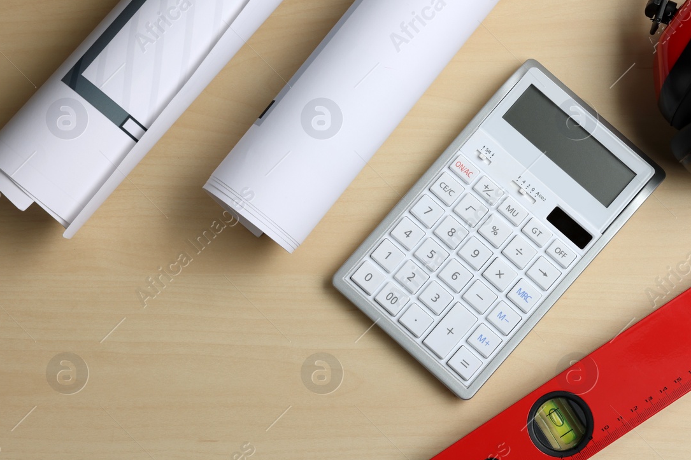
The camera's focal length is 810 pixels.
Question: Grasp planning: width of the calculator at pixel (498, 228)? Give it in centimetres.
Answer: 10.8 centimetres, roughly.

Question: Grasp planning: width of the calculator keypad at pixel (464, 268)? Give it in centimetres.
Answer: 9.4 centimetres, roughly.

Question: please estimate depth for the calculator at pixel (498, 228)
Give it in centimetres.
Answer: 48.1 centimetres, roughly.

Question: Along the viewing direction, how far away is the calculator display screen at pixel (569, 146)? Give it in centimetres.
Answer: That's 48.4 centimetres.

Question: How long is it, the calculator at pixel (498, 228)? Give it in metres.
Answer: Around 0.179 metres, longest side.

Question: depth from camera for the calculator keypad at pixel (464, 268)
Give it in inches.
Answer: Roughly 18.9 inches.

